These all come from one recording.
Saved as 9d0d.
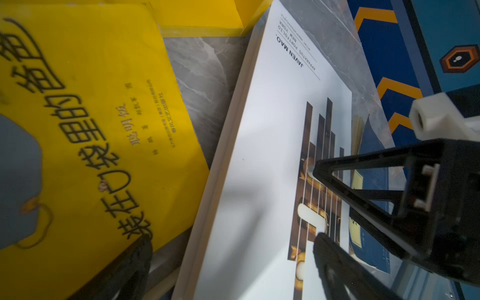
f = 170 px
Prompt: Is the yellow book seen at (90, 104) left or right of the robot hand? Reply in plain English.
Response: Left, judging by the image.

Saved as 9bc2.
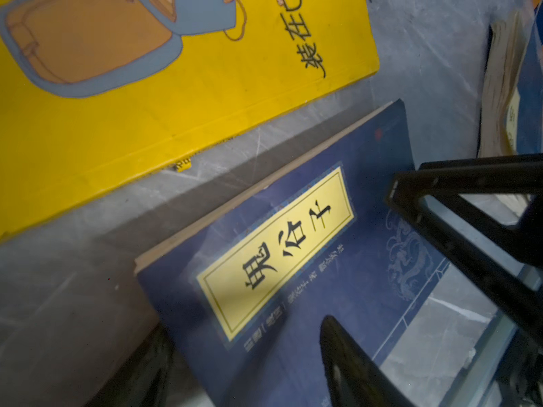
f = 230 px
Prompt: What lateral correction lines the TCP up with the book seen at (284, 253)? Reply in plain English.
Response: Just about 0.7 inches to the right.

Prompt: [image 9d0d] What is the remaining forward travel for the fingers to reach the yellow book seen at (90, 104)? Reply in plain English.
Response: Approximately 1.5 inches.

